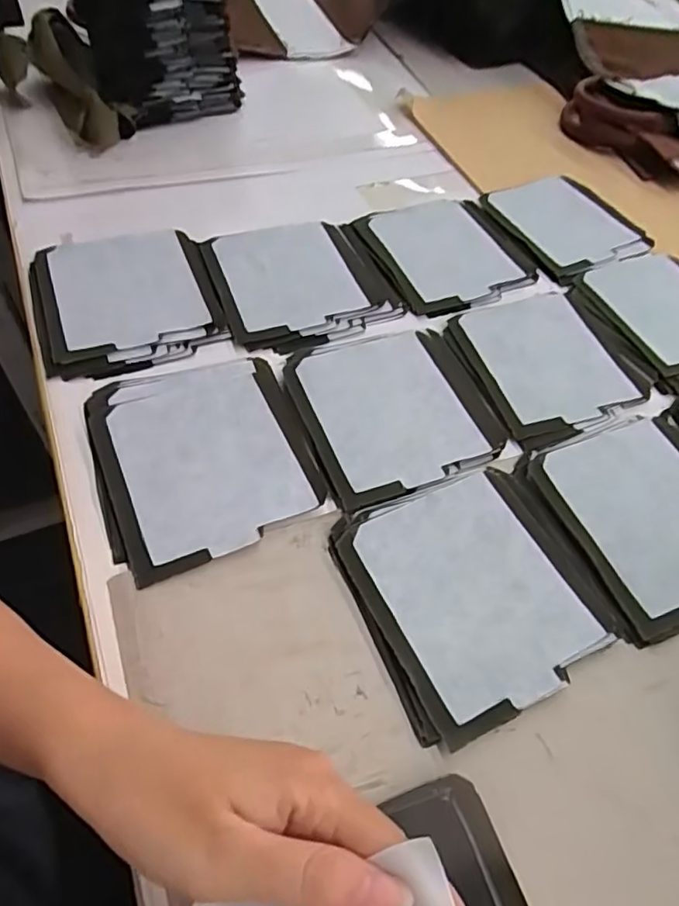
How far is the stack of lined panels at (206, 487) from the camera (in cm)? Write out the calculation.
Endpoints: (107, 498), (299, 422)
Physical size ≈ 14.0 cm
Size in the image = sqrt((299 - 107)^2 + (498 - 422)^2) = 206 px
Focal length ≈ 590 px
Depth = focal length * physical size / size in the image = 590 * 14.0 / 206 = 40.1 cm
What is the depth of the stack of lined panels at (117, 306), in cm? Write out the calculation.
Endpoints: (34, 321), (211, 282)
Physical size ≈ 14.5 cm
Size in the image = sqrt((211 - 34)^2 + (321 - 282)^2) = 181 px
Depth = focal length * physical size / size in the image = 590 * 14.5 / 181 = 47.3 cm
